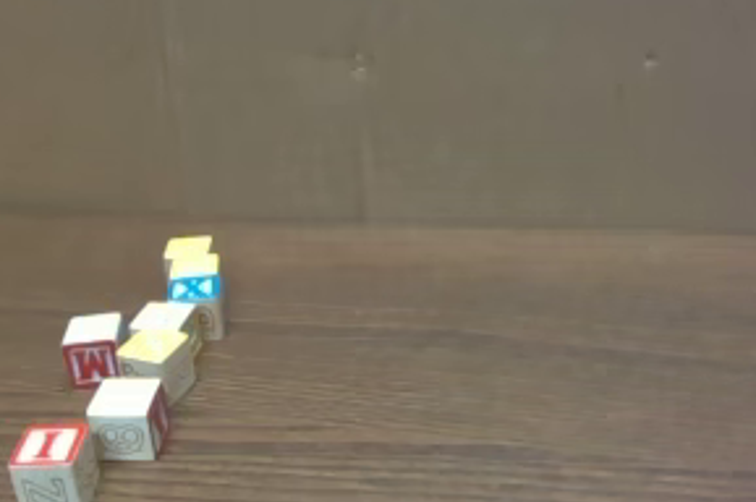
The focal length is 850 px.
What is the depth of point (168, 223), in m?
0.699
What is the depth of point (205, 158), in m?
0.682
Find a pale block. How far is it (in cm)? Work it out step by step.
Location: (53, 456)
Endpoints: (9, 469), (98, 469)
Span in pixels = 98 - 9 = 89 px
True span ≈ 3.9 cm
Distance from the camera = focal length * true span / span in pixels = 850 * 3.9 / 89 = 37.2 cm
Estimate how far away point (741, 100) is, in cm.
53.3
